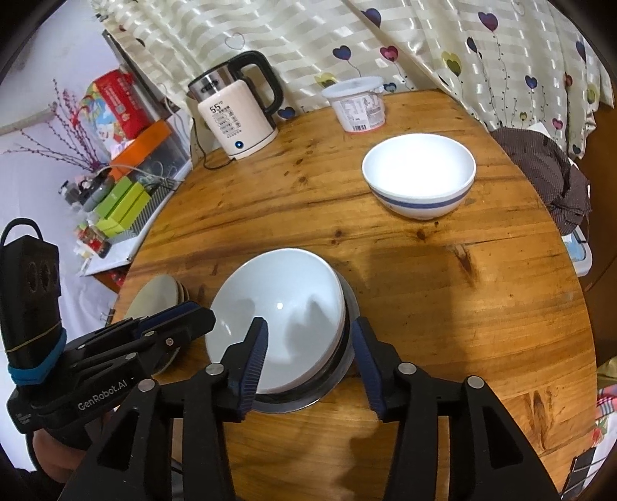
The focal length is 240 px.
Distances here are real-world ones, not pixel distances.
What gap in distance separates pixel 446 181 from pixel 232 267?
0.902ft

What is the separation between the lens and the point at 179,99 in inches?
19.24

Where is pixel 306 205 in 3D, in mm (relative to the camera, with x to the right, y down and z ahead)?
(-2, -75, 310)

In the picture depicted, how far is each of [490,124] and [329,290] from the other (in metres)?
0.716

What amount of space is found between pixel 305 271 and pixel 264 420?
0.443 feet

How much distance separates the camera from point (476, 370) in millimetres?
129

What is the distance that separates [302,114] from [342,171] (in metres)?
0.369

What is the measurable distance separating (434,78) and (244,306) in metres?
0.599

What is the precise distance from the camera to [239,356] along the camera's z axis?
84 mm

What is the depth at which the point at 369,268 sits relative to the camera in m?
0.218

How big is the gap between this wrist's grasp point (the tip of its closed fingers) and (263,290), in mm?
79

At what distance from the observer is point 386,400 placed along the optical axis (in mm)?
65

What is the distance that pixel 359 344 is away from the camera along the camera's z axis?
9.9 centimetres

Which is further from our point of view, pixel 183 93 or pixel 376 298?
pixel 183 93

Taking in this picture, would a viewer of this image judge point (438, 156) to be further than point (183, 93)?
No

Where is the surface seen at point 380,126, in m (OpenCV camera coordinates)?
(0.132, -0.247, 0.369)

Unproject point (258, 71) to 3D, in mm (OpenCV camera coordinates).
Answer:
(-118, -455, 424)

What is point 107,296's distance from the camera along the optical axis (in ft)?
3.053

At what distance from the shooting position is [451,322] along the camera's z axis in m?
0.159

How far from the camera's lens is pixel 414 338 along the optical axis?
166 mm

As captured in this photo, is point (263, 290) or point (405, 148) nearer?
point (263, 290)

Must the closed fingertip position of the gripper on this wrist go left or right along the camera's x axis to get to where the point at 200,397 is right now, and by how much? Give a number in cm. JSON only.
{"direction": "left", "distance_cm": 3.5}

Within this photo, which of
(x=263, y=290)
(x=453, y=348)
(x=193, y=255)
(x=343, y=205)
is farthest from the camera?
(x=193, y=255)

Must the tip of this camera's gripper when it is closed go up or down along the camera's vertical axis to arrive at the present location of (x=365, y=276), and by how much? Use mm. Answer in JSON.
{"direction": "up", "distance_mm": 23}

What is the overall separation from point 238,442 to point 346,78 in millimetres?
763

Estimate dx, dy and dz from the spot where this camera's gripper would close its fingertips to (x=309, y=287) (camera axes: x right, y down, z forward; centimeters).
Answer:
(0.0, -1.7, 5.2)

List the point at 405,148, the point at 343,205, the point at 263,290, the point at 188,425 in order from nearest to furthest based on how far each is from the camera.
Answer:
the point at 188,425, the point at 263,290, the point at 405,148, the point at 343,205
